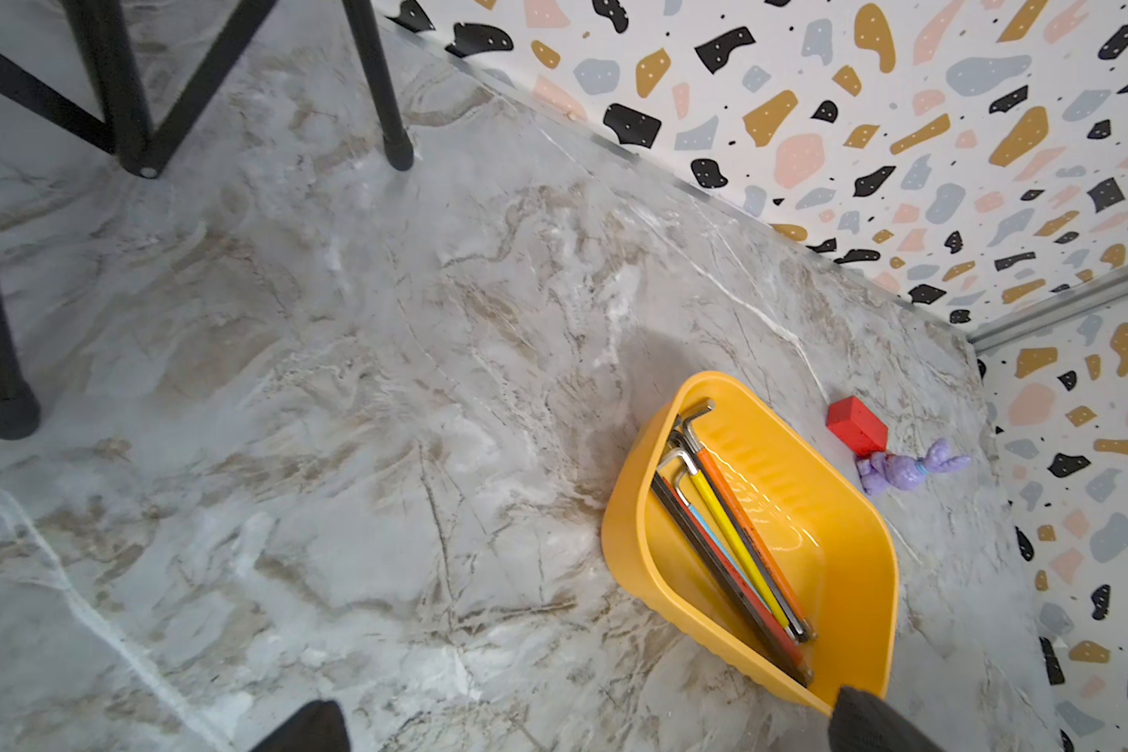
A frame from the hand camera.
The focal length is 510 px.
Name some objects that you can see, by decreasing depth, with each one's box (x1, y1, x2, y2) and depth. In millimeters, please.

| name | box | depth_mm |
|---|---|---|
| purple plush toy | [857, 438, 970, 498] | 500 |
| red cube | [826, 396, 888, 457] | 496 |
| yellow plastic bin | [602, 372, 899, 715] | 438 |

